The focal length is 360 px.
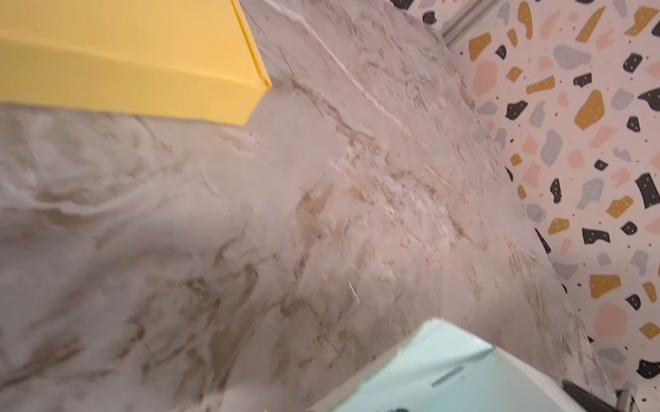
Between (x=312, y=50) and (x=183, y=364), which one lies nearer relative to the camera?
(x=183, y=364)

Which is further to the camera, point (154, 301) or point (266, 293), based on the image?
point (266, 293)

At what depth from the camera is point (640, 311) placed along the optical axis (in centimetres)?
59.0

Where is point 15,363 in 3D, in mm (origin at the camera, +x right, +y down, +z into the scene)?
(-130, 62, 157)

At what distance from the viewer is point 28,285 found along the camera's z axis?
17.2cm

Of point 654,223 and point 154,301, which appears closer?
point 154,301

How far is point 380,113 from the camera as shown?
0.441 meters

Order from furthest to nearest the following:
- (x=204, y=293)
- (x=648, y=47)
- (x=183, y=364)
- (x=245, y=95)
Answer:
(x=648, y=47) → (x=245, y=95) → (x=204, y=293) → (x=183, y=364)

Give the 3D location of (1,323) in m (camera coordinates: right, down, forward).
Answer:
(-0.137, 0.047, 0.161)

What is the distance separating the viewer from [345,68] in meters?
0.434

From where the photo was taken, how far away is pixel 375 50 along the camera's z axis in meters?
0.506

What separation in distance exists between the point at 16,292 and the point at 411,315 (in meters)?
0.267

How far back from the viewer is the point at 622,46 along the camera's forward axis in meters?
0.593

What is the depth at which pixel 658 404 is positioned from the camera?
1.896 feet

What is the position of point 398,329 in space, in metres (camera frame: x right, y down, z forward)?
(0.060, 0.100, 0.304)

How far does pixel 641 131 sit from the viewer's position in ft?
1.901

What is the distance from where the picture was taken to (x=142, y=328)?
0.626 ft

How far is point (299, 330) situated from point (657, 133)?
0.673m

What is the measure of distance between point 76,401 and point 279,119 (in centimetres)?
23.0

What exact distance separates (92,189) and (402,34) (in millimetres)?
523

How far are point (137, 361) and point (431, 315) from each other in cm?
25.0

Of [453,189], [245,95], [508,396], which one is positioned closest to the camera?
[508,396]

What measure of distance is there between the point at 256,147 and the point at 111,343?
161 mm
